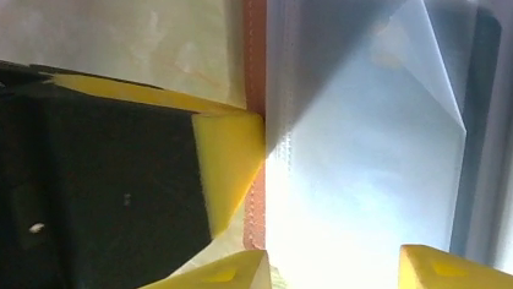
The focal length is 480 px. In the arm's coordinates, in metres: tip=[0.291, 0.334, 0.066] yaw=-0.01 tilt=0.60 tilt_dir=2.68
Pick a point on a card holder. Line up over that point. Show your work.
Card holder: at (420, 121)
Going straight down, the gripper lands at: (408, 199)
Gap right in the picture ≈ 0.003 m
Gap up in the picture ≈ 0.021 m
Picture right, in the arm's axes = (cos(yaw), sin(yaw)) = (cos(-0.01), sin(-0.01)) = (1.000, -0.010)
Picture up, in the arm's axes = (-sin(yaw), cos(yaw)) = (0.010, 1.000)
Move = gap right × picture right + gap up × picture up = 0.003 × (1.000, -0.010) + 0.021 × (0.010, 1.000) = (0.003, 0.021) m
Target = tip + move = (0.291, 0.334) + (0.003, 0.021) = (0.294, 0.355) m
Length of the move = √(0.003² + 0.021²) = 0.021 m
Already lined up (within 0.02 m)? 0.021 ≥ 0.02, so no
